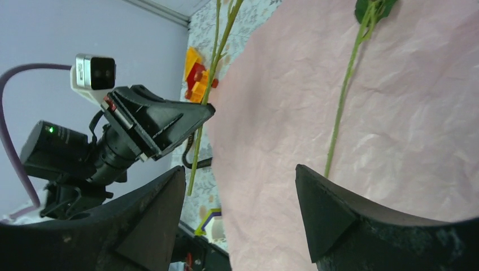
For horizontal centring in the image, the stem near (360, 36) has to move to the left.
For the paper near (406, 162) to end up where the stem near (360, 36) is, the camera-frame move is 0.030 m to the left, 0.170 m up and 0.051 m forward.
